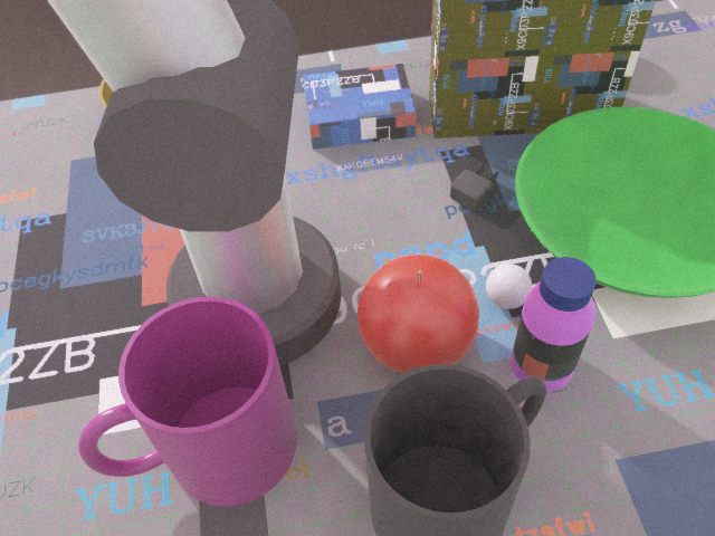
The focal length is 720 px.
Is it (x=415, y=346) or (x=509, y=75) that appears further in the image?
(x=509, y=75)

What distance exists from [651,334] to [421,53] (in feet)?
1.178

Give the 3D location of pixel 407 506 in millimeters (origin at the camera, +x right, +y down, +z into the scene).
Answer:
(23, 111, 334)

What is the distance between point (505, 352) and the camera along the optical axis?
498 millimetres

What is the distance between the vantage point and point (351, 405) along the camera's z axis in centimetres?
47.9

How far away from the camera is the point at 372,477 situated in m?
0.352

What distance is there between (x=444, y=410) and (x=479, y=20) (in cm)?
29.8

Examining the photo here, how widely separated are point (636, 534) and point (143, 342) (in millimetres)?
306

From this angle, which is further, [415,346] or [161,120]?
[415,346]

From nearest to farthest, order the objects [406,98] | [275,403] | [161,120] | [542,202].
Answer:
[161,120] < [275,403] < [542,202] < [406,98]

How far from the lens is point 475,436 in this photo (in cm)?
42.5

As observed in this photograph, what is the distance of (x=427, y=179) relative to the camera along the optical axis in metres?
0.602

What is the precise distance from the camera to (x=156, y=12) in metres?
0.309

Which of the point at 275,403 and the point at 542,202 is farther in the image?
the point at 542,202

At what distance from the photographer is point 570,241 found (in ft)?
1.797

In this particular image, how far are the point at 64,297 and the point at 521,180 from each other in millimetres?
357

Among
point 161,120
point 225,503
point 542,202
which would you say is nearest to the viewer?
point 161,120

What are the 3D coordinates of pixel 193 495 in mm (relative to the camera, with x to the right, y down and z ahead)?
(-100, 139, 440)

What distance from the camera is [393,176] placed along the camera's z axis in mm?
606

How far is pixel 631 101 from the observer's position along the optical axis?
0.650 metres

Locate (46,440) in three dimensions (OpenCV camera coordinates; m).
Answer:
(-0.205, 0.114, 0.474)

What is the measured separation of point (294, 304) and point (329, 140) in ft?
0.631

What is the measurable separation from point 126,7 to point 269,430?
0.748ft
